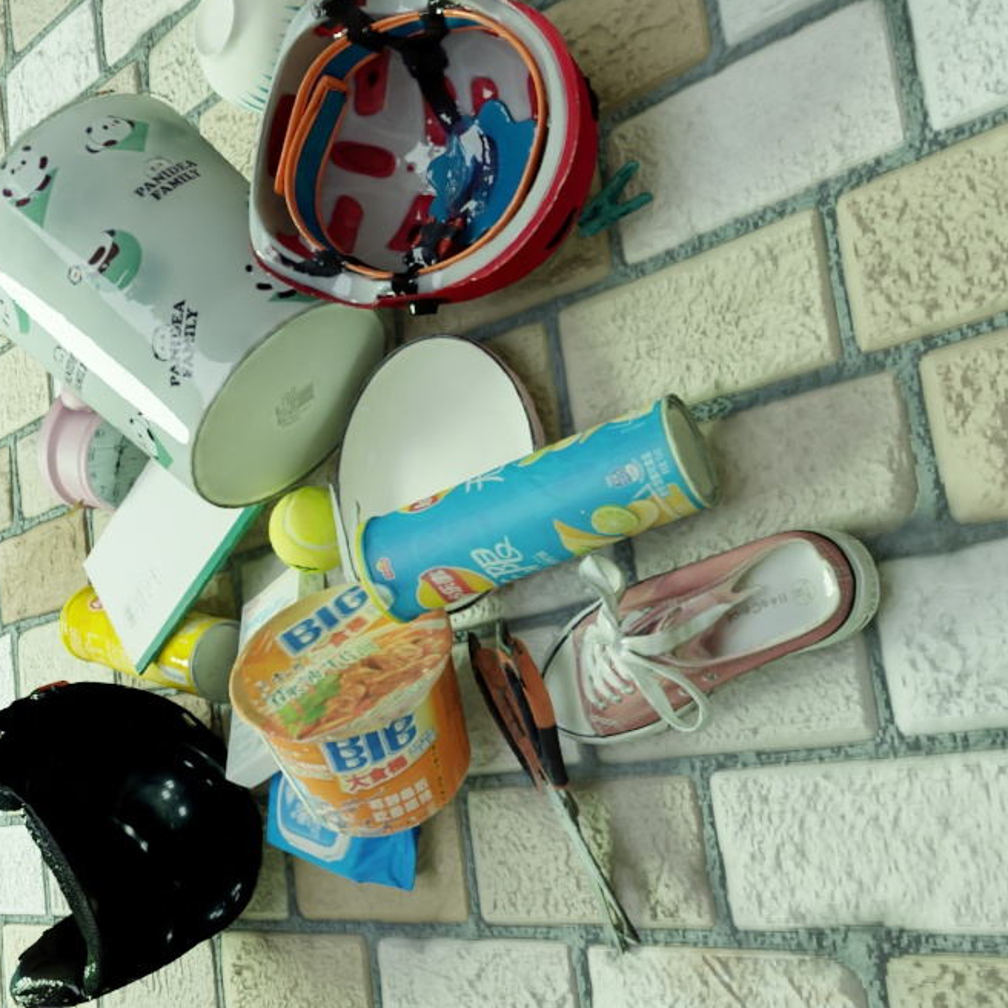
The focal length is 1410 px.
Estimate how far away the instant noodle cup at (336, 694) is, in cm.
93.4
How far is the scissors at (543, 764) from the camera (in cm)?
87.2
